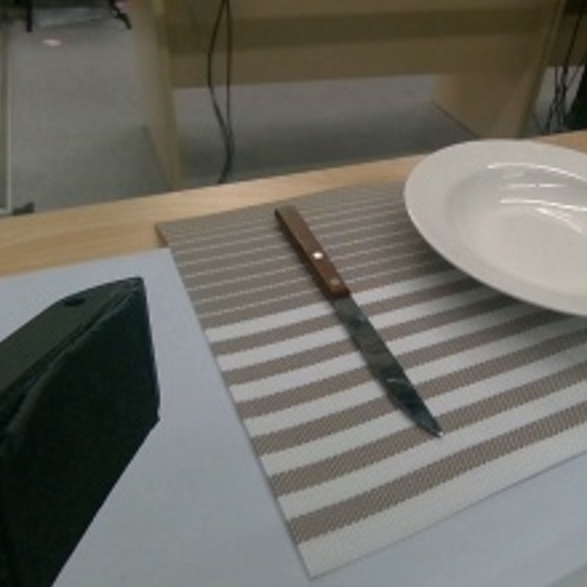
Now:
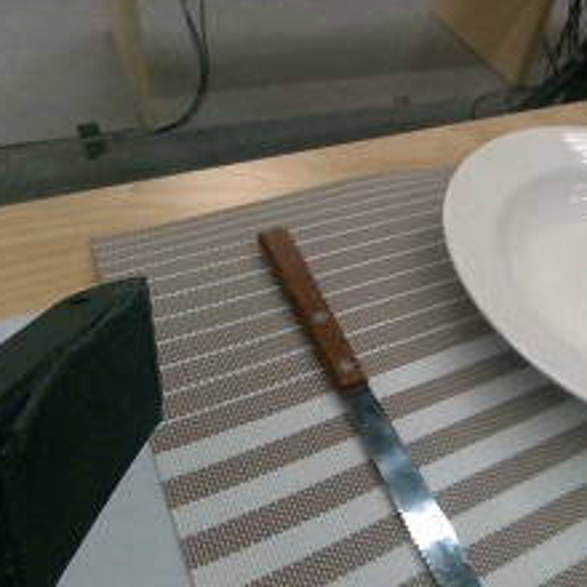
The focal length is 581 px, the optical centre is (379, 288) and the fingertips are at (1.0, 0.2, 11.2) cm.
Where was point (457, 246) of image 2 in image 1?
[415, 213]
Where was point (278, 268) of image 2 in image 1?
[289, 230]
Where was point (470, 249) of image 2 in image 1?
[425, 214]
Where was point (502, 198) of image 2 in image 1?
[449, 185]
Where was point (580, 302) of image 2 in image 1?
[511, 252]
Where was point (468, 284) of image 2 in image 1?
[424, 234]
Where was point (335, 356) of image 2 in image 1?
[327, 277]
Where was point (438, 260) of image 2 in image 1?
[407, 230]
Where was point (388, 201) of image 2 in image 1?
[371, 196]
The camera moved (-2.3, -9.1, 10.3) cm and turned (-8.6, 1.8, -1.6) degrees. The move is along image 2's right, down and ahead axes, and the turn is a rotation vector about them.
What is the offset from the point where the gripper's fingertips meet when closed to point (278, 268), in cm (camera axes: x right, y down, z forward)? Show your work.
Match in image 1: (289, 230)
Lens distortion: small
Without the rotation = (289, 230) rotated by (8.6, -1.8, 1.6) degrees = (270, 136)
Disparity in y = 136 - 268 = -132 px
Pixels from centre = 136 - 288 = -152 px
Depth = (focal length * move down - pixels from centre * move ahead) / disparity = (581 * (-9.1) - (-152) * 10.3) / (-132) = (-5287.1 - (-1565.6)) / (-132) = -3721.5 / (-132) = 28.2 cm
Right of the camera = (x - centre x) * depth / focal length = (278 - 379) * 28.2 / 581 = -4.9 cm
Down from the camera = (y - centre y) * depth / focal length = (268 - 288) * 28.2 / 581 = -1.0 cm
From the fingertips = (right, down, depth) - fingertips = (-4.9, -1.0, 28.2) - (1.0, 0.2, 11.2) = (-5.9, -1.2, 17.0) cm
If I closed now, would that point be between the fingertips? no
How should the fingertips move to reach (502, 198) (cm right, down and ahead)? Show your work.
Match in image 1: (449, 185)
Lens distortion: small
Without the rotation = (449, 185) rotated by (8.6, -1.8, 1.6) degrees = (437, 94)
Disparity in y = 94 - 198 = -104 px
Pixels from centre = 94 - 288 = -194 px
Depth = (focal length * move down - pixels from centre * move ahead) / disparity = (581 * (-9.1) - (-194) * 10.3) / (-104) = (-5287.1 - (-1998.2)) / (-104) = -3288.9 / (-104) = 31.6 cm
Right of the camera = (x - centre x) * depth / focal length = (502 - 379) * 31.6 / 581 = 6.7 cm
Down from the camera = (y - centre y) * depth / focal length = (198 - 288) * 31.6 / 581 = -4.9 cm
From the fingertips = (right, down, depth) - fingertips = (6.7, -4.9, 31.6) - (1.0, 0.2, 11.2) = (5.7, -5.1, 20.4) cm
If I closed now, would that point be between the fingertips? no
